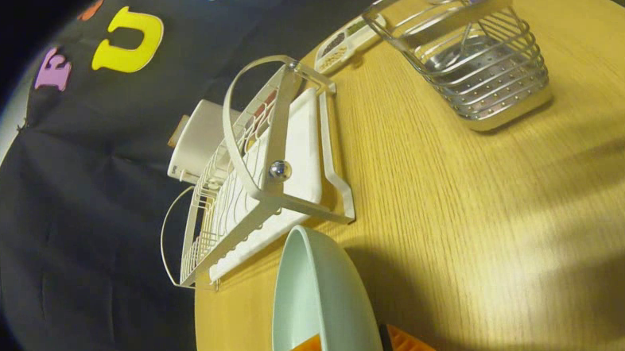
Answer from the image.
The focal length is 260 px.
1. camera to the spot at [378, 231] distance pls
18.3 centimeters.
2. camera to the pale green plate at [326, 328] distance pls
7.6 centimeters.
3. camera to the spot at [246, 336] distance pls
29.3 centimeters.
